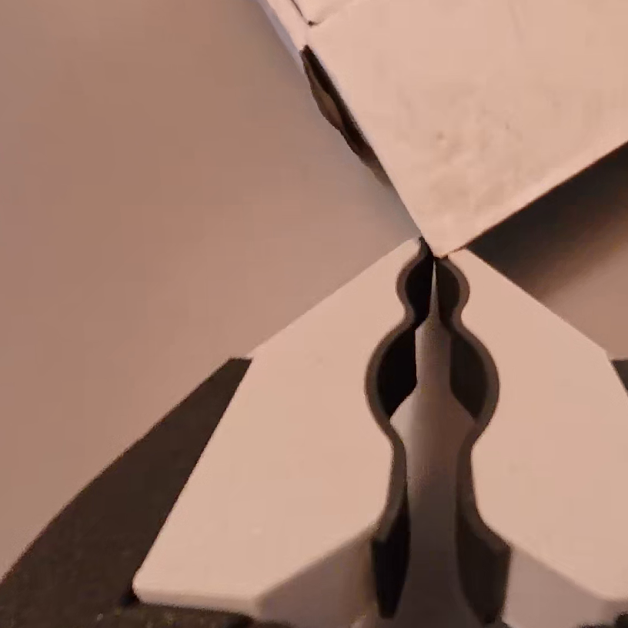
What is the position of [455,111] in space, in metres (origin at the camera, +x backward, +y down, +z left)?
(-0.119, -0.040, -0.029)

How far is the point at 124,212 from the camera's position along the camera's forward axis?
0.203 m

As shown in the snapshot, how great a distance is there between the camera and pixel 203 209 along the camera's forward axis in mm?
193

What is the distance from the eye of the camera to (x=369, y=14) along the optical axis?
0.398 feet

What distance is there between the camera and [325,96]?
0.138 meters

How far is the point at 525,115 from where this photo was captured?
0.117 meters

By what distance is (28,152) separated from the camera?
0.225 metres

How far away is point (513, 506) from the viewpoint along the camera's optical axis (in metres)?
0.071

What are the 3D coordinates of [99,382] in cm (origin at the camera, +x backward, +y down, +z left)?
(-18.8, 1.9, 5.6)

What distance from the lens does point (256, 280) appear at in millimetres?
179

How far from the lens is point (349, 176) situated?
0.582ft
